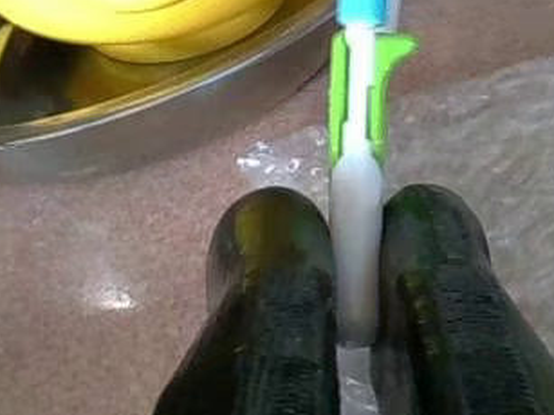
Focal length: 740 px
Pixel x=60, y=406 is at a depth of 13.0 cm.
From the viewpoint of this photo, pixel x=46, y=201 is 16.6 cm away.
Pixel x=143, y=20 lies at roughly 14.9 cm from the camera.
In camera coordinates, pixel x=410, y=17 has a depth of 17.8 cm.
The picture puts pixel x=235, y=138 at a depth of 16.3 cm.
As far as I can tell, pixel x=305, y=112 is 15.9 cm from the camera.
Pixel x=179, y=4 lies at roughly 14.6 cm from the camera.
